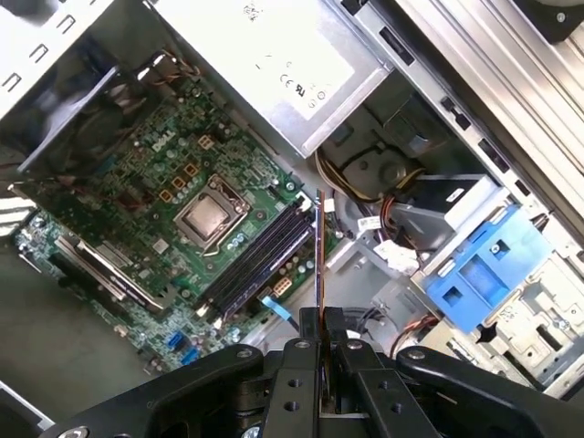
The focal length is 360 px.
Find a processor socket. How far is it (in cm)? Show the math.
Pixel: (215, 210)
Opposite edges: (188, 237), (234, 190)
Span in pixels = √((234 − 188)² + (237 − 190)²) = 66 px
Actual span ≈ 6.7 cm
Depth = focal length × actual span ÷ span in pixels = 360 × 6.7 ÷ 66 = 36.5 cm
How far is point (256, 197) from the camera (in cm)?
37.3
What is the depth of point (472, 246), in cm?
23.9
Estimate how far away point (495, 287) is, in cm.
24.3
